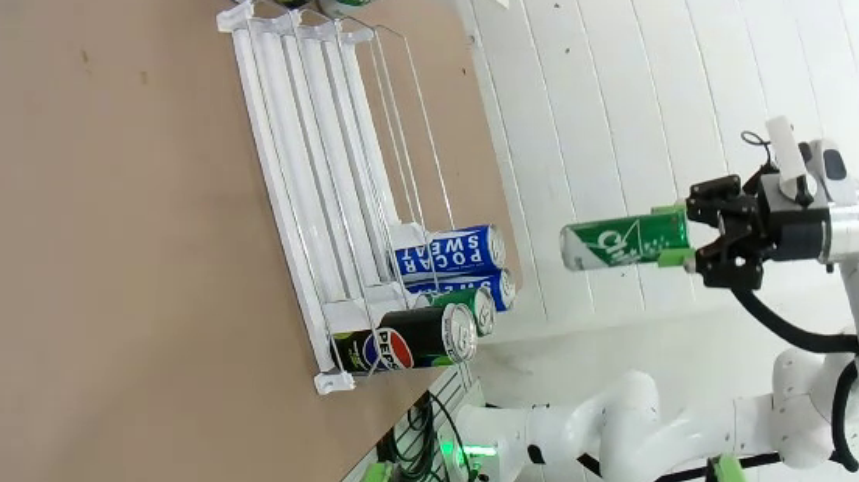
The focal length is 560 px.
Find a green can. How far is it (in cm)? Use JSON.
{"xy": [649, 238], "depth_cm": 53.5}
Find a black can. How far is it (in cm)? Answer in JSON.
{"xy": [425, 336], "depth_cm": 48.9}
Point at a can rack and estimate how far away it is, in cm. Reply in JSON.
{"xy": [321, 156], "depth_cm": 56.9}
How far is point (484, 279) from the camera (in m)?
0.64
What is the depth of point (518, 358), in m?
2.27
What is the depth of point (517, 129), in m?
2.03
